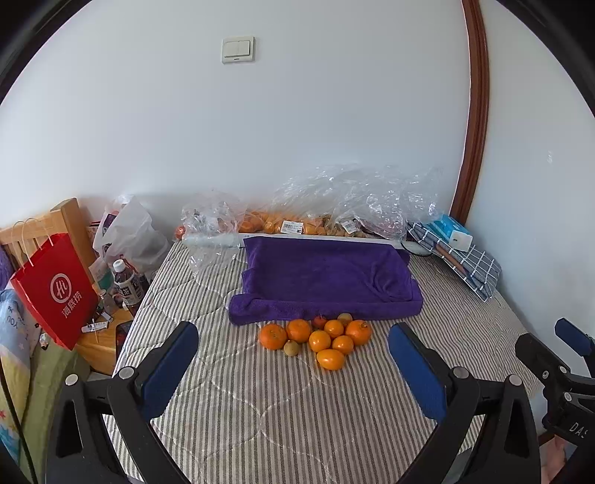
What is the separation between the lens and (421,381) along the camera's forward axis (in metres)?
0.073

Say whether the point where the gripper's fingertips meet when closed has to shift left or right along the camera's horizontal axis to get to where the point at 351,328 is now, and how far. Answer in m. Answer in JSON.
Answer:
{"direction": "right", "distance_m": 0.091}

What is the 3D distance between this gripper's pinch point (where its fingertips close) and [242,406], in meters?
0.216

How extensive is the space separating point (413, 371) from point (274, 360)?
0.273 metres

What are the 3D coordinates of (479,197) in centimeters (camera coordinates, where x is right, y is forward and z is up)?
(67.2, 60.7, 22.0)

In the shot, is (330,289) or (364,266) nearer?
(330,289)

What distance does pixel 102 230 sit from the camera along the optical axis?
0.483 meters

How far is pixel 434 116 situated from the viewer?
53.4 cm

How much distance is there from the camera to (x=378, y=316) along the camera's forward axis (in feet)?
1.260

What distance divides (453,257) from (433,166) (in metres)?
0.351

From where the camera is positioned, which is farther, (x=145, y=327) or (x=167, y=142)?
(x=167, y=142)

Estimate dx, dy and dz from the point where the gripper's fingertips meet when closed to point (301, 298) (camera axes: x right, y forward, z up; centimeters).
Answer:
(1.3, 29.5, -4.0)

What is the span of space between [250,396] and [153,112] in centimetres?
73.4

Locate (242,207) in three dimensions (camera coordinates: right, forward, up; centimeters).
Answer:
(-14.4, 61.7, 14.3)

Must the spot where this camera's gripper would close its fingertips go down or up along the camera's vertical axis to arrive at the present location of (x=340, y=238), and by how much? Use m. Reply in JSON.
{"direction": "up", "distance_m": 0.084}

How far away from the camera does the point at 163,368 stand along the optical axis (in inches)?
2.84

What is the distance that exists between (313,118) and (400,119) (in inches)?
10.74

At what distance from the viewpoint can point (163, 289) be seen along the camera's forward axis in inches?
16.68

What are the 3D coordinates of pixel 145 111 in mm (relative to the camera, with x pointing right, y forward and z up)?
(-436, 461, 430)

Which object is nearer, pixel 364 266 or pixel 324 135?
pixel 364 266

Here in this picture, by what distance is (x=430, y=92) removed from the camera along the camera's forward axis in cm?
48.6

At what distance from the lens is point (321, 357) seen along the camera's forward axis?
0.308 metres

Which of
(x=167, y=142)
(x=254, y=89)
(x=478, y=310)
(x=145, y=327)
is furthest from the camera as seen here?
(x=167, y=142)

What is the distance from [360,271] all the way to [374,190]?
25.5 centimetres

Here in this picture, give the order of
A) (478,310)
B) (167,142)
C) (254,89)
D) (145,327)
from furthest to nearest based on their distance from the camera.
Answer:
(167,142) > (254,89) > (478,310) > (145,327)

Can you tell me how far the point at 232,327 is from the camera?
36.4 centimetres

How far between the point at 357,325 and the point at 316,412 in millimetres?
149
